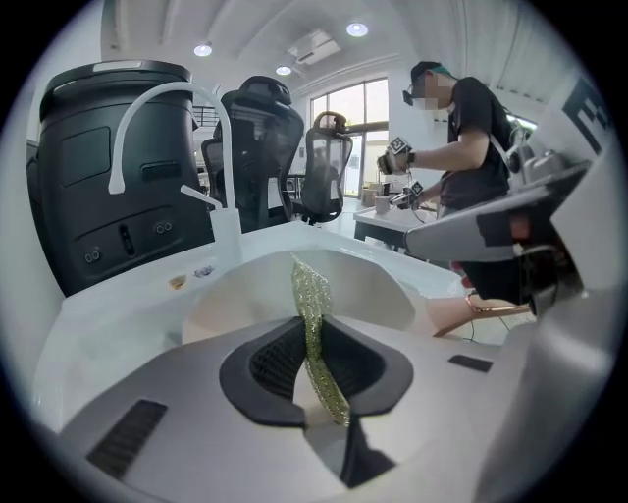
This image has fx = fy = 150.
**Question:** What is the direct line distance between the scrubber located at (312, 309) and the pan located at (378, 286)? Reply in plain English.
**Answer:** My estimate is 6.8 in.

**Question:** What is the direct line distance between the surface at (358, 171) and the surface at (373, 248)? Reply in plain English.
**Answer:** My estimate is 203.1 in.

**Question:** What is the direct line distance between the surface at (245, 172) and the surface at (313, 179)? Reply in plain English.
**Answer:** My estimate is 22.3 in.

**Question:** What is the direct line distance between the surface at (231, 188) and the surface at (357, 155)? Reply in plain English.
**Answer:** My estimate is 213.9 in.

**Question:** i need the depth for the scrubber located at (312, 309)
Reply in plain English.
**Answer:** Roughly 4.0 in from the viewpoint.

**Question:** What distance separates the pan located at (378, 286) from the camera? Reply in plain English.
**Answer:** I'd estimate 9.2 in.

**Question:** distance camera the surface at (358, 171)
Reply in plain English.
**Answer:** Approximately 180.1 in.

